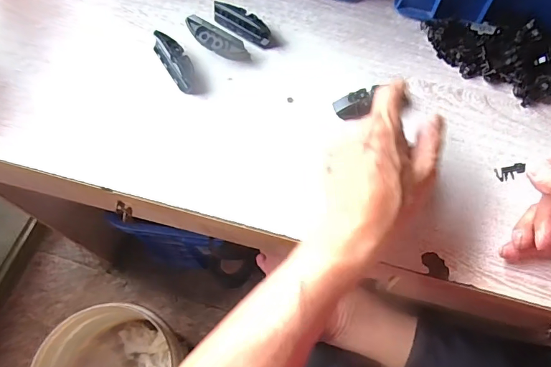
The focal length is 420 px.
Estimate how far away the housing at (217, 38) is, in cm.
42.3
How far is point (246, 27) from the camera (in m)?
0.425
